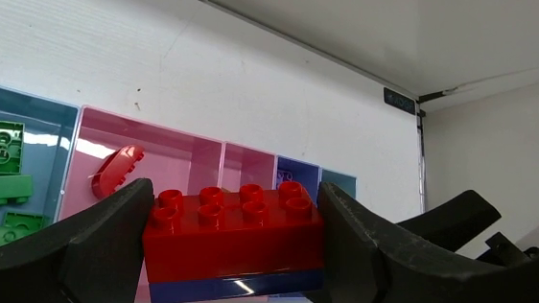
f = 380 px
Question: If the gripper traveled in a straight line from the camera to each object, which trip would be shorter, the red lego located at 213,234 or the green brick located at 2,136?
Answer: The red lego.

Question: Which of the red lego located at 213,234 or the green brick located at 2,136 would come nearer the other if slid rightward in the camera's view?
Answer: The green brick.

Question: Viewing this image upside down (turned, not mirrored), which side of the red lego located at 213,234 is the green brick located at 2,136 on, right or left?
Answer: Right.

